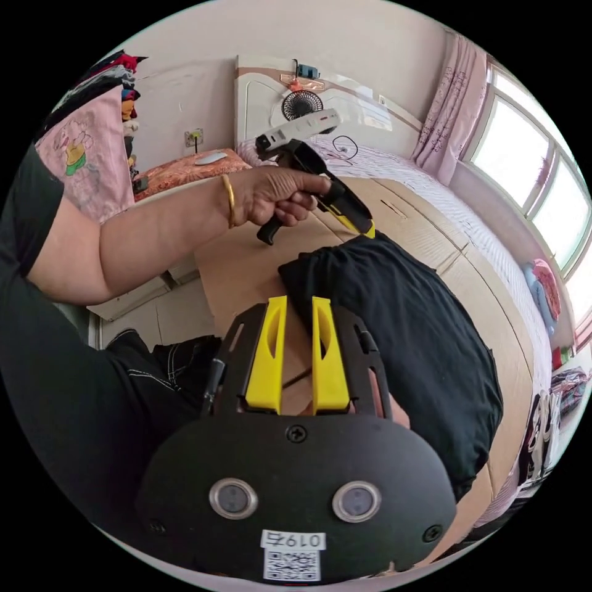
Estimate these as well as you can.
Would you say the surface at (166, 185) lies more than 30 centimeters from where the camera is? Yes
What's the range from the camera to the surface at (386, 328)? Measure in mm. 291 millimeters
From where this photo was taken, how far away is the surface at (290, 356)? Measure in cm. 28.4 centimeters
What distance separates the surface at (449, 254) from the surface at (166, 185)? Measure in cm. 146.5 centimeters
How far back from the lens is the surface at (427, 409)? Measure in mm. 213 millimeters
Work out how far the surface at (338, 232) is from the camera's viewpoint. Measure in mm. 472 millimeters
